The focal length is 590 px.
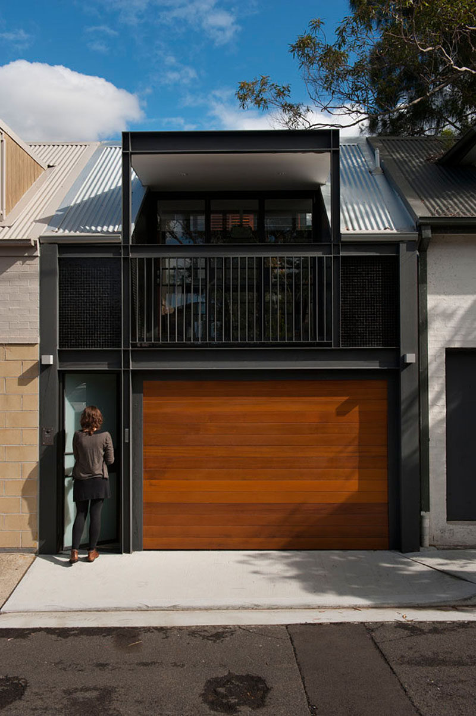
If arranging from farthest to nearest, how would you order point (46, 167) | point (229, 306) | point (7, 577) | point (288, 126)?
point (288, 126) → point (46, 167) → point (229, 306) → point (7, 577)

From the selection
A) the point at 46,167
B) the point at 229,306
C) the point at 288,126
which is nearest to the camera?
the point at 229,306

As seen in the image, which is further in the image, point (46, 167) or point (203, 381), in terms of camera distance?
point (46, 167)

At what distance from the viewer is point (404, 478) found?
702 centimetres

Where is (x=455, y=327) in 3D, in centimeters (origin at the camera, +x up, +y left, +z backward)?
(37, -268, -729)

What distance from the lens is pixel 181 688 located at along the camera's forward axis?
4023 mm

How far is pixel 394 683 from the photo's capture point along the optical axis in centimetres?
407

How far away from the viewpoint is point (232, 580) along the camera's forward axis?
6141mm

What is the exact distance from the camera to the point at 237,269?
25.4 feet

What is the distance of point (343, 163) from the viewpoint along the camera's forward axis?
9.41 meters

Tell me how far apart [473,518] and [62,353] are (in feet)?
17.7

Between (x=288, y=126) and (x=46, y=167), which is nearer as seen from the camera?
(x=46, y=167)

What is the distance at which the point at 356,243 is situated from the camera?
718 cm

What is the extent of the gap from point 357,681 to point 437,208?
5757 millimetres

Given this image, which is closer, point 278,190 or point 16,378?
point 16,378

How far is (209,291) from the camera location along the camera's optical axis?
7508mm

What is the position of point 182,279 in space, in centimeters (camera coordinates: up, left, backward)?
(103, 73, -772)

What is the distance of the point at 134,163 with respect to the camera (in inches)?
300

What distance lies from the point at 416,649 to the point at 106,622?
2.64m

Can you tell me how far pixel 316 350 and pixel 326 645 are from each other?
135 inches

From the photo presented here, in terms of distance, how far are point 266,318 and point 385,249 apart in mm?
1691

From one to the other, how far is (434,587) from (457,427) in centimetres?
216

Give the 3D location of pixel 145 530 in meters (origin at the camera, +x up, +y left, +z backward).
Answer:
(-2.08, 1.11, -7.11)
